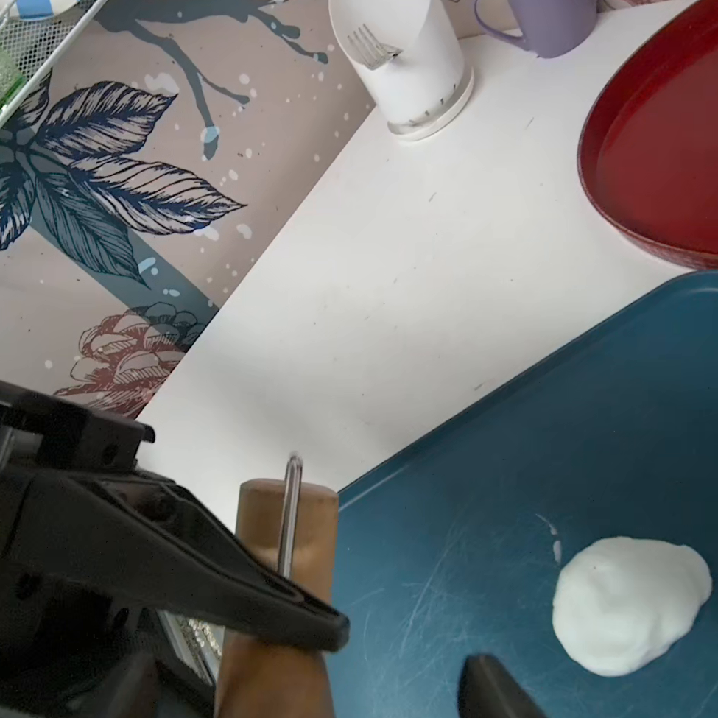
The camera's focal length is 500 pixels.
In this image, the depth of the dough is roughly 0.258 m.
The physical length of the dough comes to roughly 0.082 m.
